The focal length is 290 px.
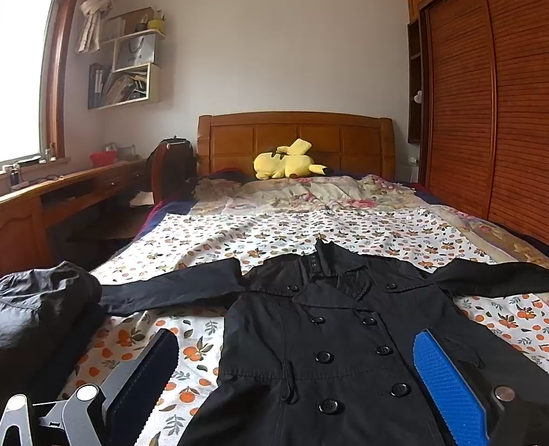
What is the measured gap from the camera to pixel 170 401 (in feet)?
1.030

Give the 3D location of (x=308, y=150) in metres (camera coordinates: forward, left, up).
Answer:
(2.086, -0.247, 0.536)

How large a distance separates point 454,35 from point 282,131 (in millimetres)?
1394

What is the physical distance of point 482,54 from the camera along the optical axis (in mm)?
993

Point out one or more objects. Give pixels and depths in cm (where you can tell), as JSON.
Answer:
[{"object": "black double-breasted coat", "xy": [325, 371], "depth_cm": 37.5}, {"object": "wardrobe", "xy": [533, 98]}, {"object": "desk", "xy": [6, 216]}, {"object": "yellow plush toy", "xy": [284, 161], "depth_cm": 194.2}]

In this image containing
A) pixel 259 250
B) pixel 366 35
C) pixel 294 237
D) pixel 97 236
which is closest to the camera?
pixel 259 250

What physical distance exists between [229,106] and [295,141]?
0.624 metres

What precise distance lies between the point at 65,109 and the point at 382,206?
2200 mm

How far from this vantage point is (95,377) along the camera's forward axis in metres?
0.343

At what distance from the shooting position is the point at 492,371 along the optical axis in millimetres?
292

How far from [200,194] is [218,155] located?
1.695 ft

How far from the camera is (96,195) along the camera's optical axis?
147.3cm

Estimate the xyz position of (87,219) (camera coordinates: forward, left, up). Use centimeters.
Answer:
(145.2, 110.7, 5.0)

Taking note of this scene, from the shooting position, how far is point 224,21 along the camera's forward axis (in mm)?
1918

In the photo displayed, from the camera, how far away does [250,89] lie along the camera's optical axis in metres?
2.082

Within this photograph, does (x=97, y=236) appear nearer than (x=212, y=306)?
No

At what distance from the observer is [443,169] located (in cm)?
156.1

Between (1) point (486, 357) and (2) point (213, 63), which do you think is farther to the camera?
(2) point (213, 63)
